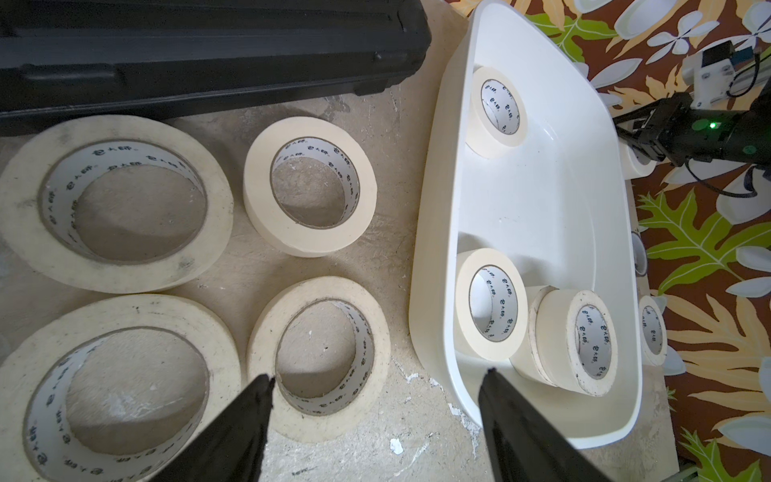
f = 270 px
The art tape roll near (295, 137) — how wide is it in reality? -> 11.5cm.
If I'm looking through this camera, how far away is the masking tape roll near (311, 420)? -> 20.0cm.
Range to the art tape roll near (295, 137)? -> 23.5cm.
